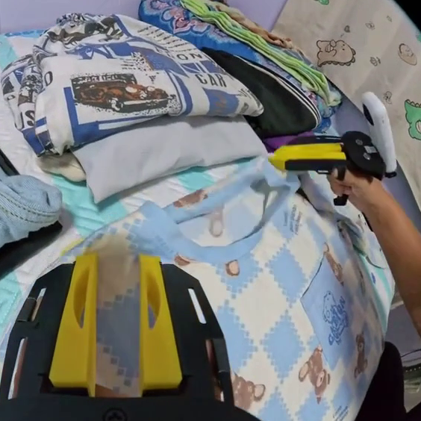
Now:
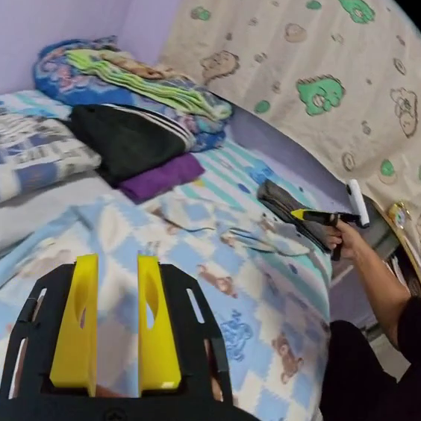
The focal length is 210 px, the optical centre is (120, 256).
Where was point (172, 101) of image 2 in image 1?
[296, 73]
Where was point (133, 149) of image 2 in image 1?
[276, 109]
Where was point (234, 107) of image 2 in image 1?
[344, 98]
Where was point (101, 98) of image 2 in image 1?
[225, 48]
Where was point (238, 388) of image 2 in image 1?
[333, 365]
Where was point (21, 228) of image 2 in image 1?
[196, 152]
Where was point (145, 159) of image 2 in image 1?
[286, 123]
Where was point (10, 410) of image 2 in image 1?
on the gripper
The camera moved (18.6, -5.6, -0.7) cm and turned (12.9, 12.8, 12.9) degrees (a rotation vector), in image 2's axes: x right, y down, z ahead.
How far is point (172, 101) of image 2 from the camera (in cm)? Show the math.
Match in image 1: (296, 73)
Lens distortion: too large to triangulate
Depth by eye ~ 74.0 cm
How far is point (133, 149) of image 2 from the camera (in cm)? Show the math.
Match in image 1: (276, 109)
Lens distortion: too large to triangulate
Depth by eye ~ 53.8 cm
